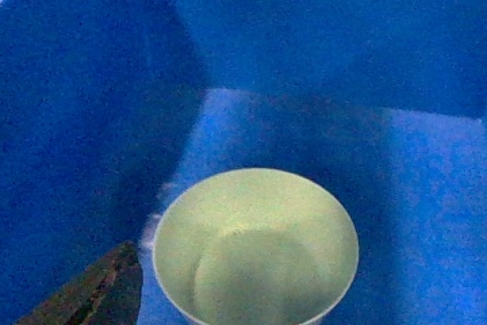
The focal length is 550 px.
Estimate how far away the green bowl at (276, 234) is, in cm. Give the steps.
Physical size ≈ 11.7 cm
Edge pixels: (187, 316), (326, 189)
Apparent size = √((326 − 187)² + (316 − 189)²) = 188 px
Distance from the camera = focal length × physical size / apparent size = 550 × 11.7 / 188 = 34.2 cm
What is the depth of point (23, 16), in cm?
29.0
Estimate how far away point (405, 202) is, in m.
0.430
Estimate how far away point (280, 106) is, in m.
0.501
